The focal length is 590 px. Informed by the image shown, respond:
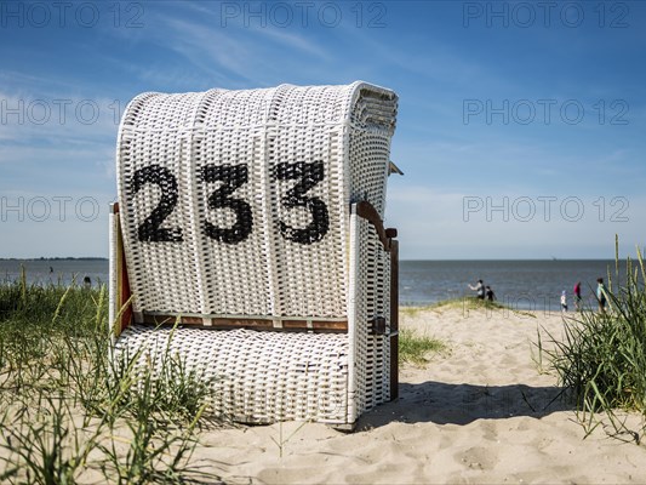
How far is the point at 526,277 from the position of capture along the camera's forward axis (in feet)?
201

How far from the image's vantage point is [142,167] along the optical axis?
163 inches

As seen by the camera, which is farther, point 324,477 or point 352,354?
point 352,354

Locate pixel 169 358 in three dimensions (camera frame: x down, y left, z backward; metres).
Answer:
(0.72, 0.96, -3.72)

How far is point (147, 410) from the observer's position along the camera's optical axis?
108 inches

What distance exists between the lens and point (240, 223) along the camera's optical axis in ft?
13.1

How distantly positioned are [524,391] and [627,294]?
128 centimetres

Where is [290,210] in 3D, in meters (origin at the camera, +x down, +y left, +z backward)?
(-0.21, 0.21, -3.85)

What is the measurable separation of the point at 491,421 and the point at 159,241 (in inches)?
101

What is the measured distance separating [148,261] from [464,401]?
2.62 meters

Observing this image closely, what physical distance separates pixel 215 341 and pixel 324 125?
1.60 m

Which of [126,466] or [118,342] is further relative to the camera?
[118,342]

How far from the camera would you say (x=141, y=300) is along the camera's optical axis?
4.33 meters

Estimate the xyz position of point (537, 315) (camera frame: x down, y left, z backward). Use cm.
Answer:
(146, -428, -1171)

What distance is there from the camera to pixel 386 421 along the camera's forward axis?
150 inches

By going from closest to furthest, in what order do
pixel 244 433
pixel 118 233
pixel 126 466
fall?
pixel 126 466 → pixel 244 433 → pixel 118 233

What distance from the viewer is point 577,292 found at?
16.0 m

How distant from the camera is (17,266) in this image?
6.52 meters

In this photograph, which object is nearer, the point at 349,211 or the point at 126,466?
the point at 126,466

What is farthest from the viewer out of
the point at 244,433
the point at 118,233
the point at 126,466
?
the point at 118,233

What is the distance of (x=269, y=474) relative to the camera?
290 centimetres

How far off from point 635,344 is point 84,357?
360 centimetres

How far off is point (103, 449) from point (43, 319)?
3088 millimetres
